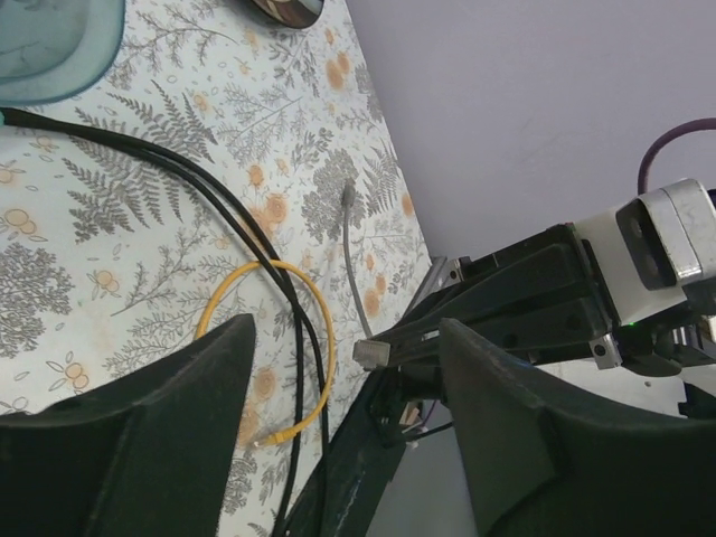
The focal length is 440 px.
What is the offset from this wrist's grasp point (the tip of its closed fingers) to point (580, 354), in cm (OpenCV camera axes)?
(12.9, 2.7, 9.1)

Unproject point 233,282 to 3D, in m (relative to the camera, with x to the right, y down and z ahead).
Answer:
(-0.101, 0.009, 0.383)

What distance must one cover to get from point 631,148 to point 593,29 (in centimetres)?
16.8

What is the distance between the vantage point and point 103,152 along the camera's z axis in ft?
0.98

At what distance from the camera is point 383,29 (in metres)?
0.67

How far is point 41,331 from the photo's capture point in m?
0.25

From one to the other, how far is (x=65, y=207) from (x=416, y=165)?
57.6 centimetres

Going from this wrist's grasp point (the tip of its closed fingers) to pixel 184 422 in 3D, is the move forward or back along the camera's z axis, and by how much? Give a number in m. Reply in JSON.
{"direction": "back", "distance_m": 0.063}

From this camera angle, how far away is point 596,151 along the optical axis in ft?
2.07

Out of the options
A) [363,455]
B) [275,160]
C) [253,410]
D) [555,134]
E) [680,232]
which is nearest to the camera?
[680,232]

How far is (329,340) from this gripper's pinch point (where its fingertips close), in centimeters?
32.9

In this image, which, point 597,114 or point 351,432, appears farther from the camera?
point 597,114

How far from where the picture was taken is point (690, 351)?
313 mm

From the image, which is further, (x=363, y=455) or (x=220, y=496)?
(x=363, y=455)

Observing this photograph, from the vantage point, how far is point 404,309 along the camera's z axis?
26.24 inches

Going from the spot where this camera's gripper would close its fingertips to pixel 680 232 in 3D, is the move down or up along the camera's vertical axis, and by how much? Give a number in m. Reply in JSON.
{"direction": "up", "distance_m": 0.035}

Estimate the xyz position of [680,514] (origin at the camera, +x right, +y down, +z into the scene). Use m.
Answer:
(0.035, 0.025, 0.046)

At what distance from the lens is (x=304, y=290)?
1.532 ft

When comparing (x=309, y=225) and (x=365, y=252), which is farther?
(x=365, y=252)

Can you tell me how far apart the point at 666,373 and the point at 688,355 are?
2.0cm

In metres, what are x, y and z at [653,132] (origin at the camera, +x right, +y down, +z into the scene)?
(0.415, -0.191, 0.590)

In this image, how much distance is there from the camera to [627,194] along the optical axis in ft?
2.10

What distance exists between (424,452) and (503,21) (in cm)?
63.3

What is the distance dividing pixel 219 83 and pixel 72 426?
0.40 meters

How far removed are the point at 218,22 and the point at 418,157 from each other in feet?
1.35

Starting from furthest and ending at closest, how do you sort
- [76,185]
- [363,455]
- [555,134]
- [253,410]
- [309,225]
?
[555,134] > [363,455] > [309,225] > [253,410] > [76,185]

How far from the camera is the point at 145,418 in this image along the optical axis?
0.230ft
